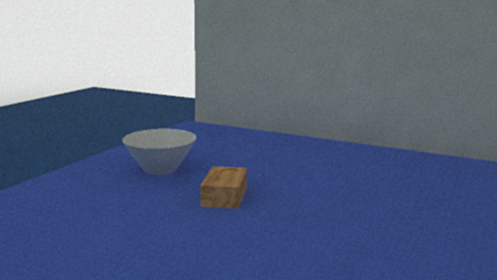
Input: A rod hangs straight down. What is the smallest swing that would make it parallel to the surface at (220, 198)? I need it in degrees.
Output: 0 degrees.
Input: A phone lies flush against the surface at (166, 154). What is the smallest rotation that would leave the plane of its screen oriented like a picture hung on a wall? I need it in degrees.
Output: 29 degrees.
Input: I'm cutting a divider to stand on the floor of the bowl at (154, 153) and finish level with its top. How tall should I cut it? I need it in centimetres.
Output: 6.2 cm.
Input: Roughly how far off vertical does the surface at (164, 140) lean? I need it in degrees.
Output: 31 degrees.
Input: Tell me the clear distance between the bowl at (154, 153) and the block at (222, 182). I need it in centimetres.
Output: 7.7 cm.
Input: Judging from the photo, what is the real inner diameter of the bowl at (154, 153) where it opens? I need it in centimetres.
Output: 14.3 cm.
